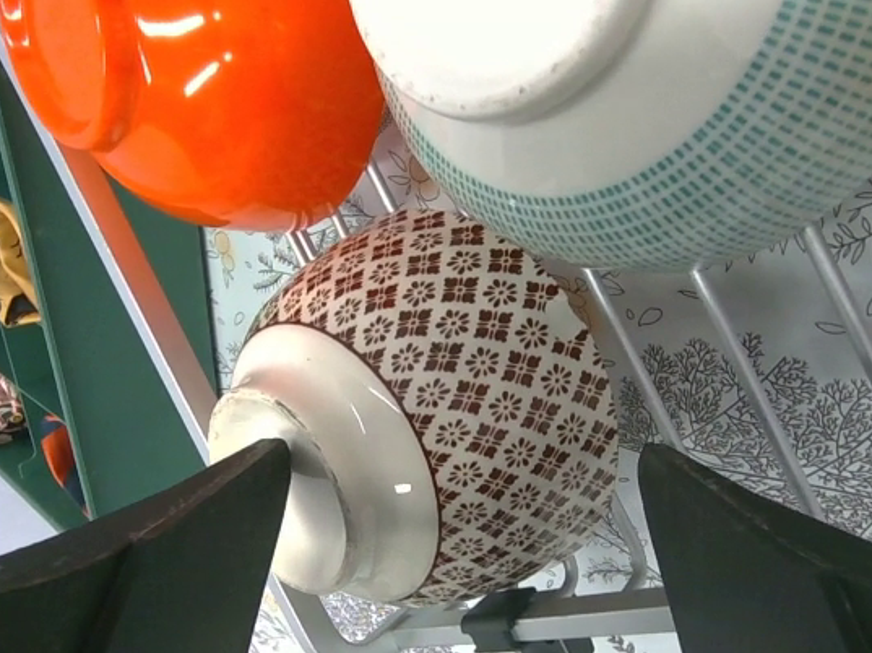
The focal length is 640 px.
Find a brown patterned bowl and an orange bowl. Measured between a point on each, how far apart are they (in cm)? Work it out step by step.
Brown patterned bowl: at (426, 369), depth ≈ 13.2 cm
Orange bowl: at (228, 101), depth ≈ 14.9 cm
Offset in the image plane ≈ 7.9 cm
Depth offset = 14.9 - 13.2 = 1.7 cm
Straight-line distance = √(offset in the image plane² + depth offset²) = √(7.9² + 1.7²) = 8.1 cm
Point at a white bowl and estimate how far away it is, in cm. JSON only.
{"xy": [621, 125], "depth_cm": 9.0}
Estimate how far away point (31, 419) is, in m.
0.380
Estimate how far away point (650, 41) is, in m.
0.082
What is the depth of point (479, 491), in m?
0.136
